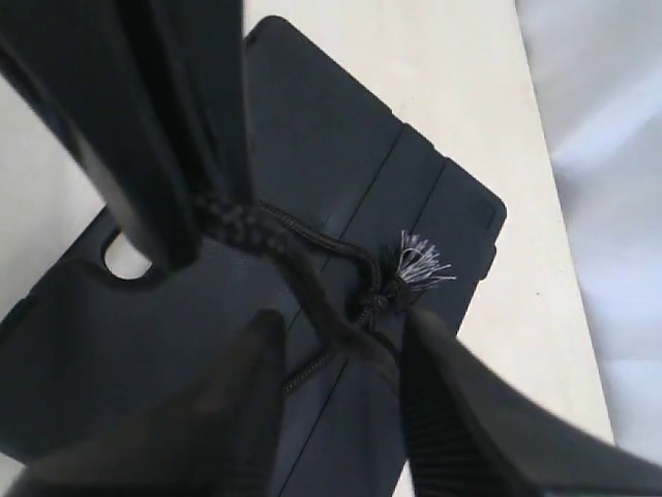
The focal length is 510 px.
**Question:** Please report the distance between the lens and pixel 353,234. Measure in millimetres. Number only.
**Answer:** 299

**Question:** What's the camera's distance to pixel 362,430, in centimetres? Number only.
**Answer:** 27.8

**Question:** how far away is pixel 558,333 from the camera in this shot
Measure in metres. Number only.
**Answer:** 0.442

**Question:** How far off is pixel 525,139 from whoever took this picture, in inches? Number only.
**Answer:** 19.2

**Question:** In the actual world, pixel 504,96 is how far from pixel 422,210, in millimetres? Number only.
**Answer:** 224

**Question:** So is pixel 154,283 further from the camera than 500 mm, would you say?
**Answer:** no

